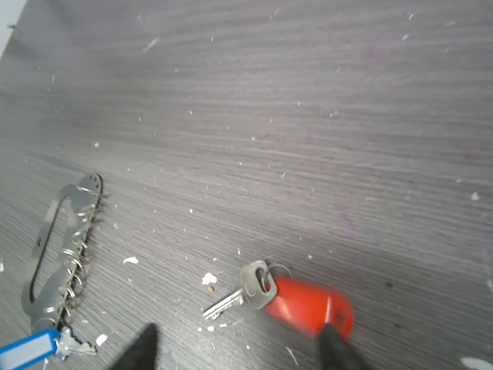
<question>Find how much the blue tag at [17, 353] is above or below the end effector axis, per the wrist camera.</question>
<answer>It's 9.0 centimeters down.</answer>
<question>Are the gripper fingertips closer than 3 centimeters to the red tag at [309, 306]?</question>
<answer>No.</answer>
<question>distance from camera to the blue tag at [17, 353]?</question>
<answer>17.7 centimeters, roughly.</answer>
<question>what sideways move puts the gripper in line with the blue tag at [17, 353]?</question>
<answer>About 17.3 centimeters to the left.</answer>
